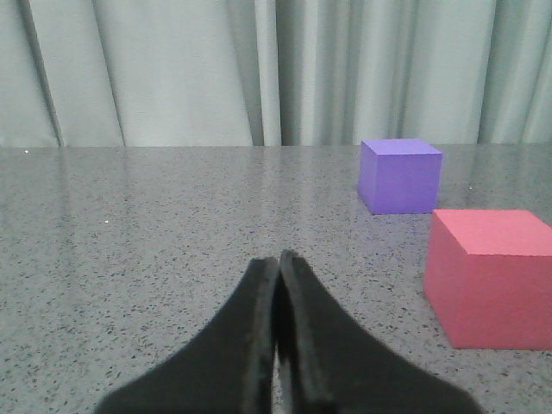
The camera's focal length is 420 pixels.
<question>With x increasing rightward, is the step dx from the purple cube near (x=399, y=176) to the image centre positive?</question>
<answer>No</answer>
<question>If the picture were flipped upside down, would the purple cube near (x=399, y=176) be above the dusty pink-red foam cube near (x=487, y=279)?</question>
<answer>No</answer>
